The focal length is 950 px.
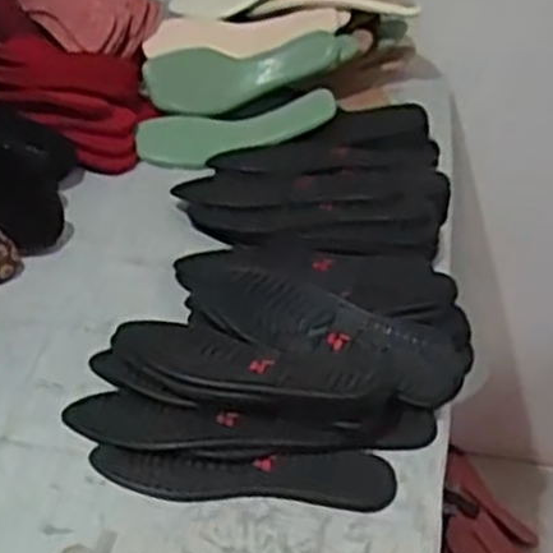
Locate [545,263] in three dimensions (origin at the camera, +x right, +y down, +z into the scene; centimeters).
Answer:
(45.2, -1.9, 169.7)

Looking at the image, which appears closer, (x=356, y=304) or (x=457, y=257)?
(x=356, y=304)

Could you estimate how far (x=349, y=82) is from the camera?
128.7 cm

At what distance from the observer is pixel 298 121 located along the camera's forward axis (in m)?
1.171

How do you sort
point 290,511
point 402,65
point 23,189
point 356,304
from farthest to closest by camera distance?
point 402,65 > point 23,189 > point 356,304 > point 290,511

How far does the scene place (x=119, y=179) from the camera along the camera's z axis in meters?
1.118

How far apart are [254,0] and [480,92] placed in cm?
34.5

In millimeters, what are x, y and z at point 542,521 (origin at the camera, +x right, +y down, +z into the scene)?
(462, 432, 1714)

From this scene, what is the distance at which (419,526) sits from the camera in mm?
728

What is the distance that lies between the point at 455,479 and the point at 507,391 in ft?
0.627

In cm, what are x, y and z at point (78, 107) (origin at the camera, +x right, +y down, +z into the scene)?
(-23.7, -20.1, 113.5)

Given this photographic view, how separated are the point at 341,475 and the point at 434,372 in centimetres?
13.1

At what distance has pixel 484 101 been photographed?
1405 mm

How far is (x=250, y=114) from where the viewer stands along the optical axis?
1174mm

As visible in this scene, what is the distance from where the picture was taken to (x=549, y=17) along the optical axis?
1283 mm

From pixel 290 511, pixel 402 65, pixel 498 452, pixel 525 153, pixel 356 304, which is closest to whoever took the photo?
pixel 290 511

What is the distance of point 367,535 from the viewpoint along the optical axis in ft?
2.395

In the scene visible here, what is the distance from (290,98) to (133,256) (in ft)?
1.024

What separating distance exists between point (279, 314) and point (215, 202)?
0.699ft

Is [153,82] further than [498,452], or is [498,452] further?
[498,452]

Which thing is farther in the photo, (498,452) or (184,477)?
(498,452)

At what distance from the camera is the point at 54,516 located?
73.4 cm

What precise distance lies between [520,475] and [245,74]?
3.292 feet
